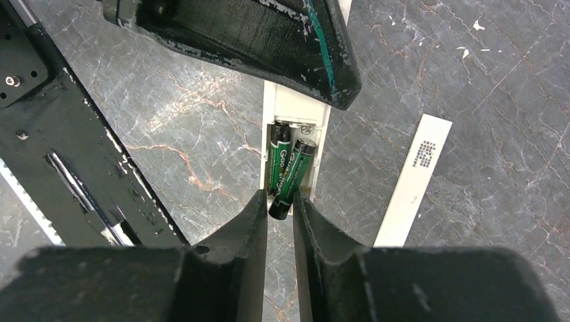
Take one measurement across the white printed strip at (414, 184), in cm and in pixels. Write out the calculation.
True size ≈ 2.8 cm
Opposite edges: (398, 179), (426, 189)
Size in pixels = √((426 − 398)² + (189 − 179)²) = 30 px
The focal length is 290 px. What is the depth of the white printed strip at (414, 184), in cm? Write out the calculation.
Depth = focal length × true size ÷ size in pixels = 290 × 2.8 ÷ 30 = 27.1 cm
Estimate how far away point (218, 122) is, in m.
0.288
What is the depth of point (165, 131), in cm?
29.2
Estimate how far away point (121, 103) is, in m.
0.290
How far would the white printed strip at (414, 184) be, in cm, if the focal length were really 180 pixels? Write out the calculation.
Depth = focal length × true size ÷ size in pixels = 180 × 2.8 ÷ 30 = 16.8 cm
